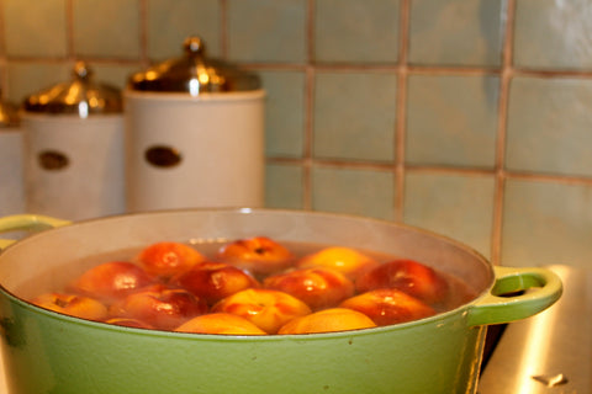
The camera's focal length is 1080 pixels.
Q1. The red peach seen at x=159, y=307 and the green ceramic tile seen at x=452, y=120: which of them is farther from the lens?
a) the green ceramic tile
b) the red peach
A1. a

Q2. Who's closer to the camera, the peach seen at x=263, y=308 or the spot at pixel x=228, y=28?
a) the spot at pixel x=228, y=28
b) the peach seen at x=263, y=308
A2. b

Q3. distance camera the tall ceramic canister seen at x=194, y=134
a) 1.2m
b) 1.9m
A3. a

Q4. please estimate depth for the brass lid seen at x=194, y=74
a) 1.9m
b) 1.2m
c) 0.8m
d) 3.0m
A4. b

